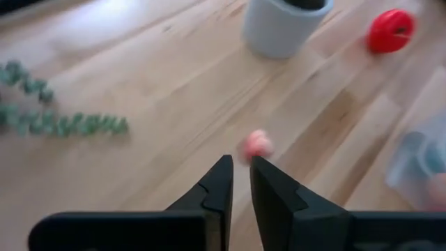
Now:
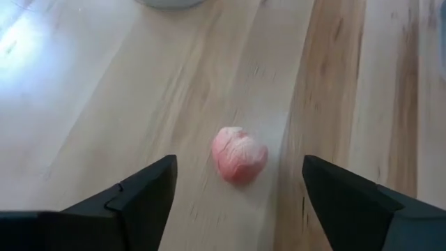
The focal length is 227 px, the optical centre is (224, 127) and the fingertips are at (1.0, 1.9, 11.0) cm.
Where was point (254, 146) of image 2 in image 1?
[270, 145]
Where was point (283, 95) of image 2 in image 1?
[295, 132]
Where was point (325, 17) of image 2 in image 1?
[340, 104]
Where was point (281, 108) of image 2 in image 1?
[290, 138]
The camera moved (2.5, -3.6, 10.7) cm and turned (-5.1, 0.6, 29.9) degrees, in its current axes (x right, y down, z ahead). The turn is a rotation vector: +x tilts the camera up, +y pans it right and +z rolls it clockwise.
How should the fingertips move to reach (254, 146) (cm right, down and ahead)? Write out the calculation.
Same point in image 1: (270, 145)
Lens distortion: small
Without the rotation = (270, 145) rotated by (5.1, -0.6, -29.9) degrees = (265, 101)
Parallax in y = 101 - 146 = -45 px
Pixels from centre = 101 - 127 = -26 px
Depth = (focal length * move down - pixels from centre * move ahead) / parallax = (227 * (-3.6) - (-26) * 10.7) / (-45) = (-817.2 - (-278.2)) / (-45) = -539 / (-45) = 12.0 cm
Right of the camera = (x - centre x) * depth / focal length = (254 - 224) * 12.0 / 227 = 1.6 cm
Down from the camera = (y - centre y) * depth / focal length = (146 - 127) * 12.0 / 227 = 1.0 cm
Offset = (right, down, depth) - fingertips = (1.6, 1.0, 12.0) - (1.0, 1.9, 11.0) = (0.6, -0.9, 1.0) cm
Would the fingertips close on that exact spot? maybe
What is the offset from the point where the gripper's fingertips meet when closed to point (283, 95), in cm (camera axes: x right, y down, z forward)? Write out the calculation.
Same point in image 1: (295, 132)
Lens distortion: small
Without the rotation = (295, 132) rotated by (5.1, -0.6, -29.9) degrees = (281, 77)
Parallax in y = 77 - 95 = -18 px
Pixels from centre = 77 - 127 = -50 px
Depth = (focal length * move down - pixels from centre * move ahead) / parallax = (227 * (-3.6) - (-50) * 10.7) / (-18) = (-817.2 - (-535)) / (-18) = -282.2 / (-18) = 15.7 cm
Right of the camera = (x - centre x) * depth / focal length = (283 - 224) * 15.7 / 227 = 4.1 cm
Down from the camera = (y - centre y) * depth / focal length = (95 - 127) * 15.7 / 227 = -2.2 cm
Offset = (right, down, depth) - fingertips = (4.1, -2.2, 15.7) - (1.0, 1.9, 11.0) = (3.1, -4.1, 4.7) cm
Would the fingertips close on that exact spot? no
